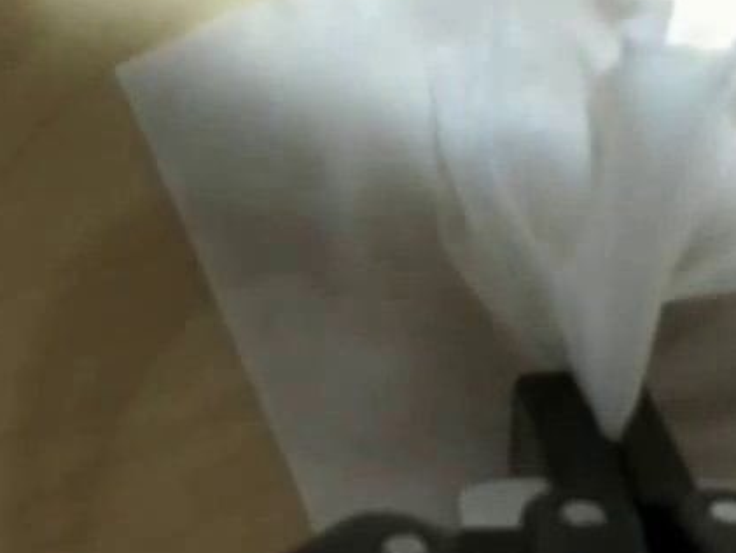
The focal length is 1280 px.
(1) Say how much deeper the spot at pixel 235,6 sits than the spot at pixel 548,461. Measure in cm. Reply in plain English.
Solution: Estimated 3.2cm.
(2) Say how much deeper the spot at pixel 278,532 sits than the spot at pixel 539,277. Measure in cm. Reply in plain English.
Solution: Estimated 2.4cm.
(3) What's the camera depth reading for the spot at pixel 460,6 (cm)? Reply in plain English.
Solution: Approximately 16.5cm.
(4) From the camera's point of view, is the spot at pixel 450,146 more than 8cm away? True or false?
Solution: true
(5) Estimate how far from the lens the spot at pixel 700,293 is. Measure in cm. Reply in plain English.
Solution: The depth is 16.4cm.
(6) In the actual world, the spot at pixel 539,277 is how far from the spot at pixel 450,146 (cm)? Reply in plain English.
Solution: That's roughly 2.0cm.
